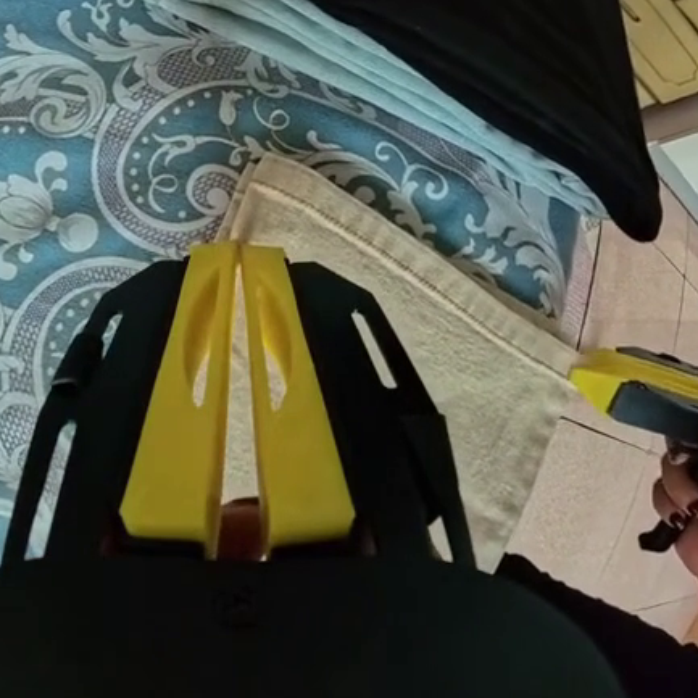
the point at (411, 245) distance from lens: 32.2 cm
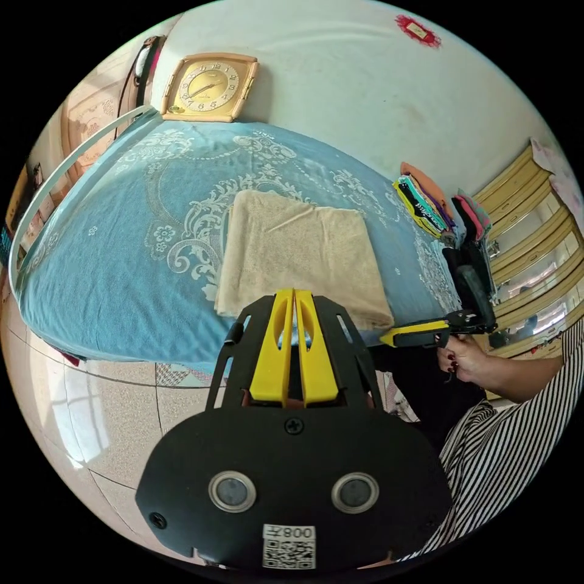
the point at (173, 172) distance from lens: 41.2 cm
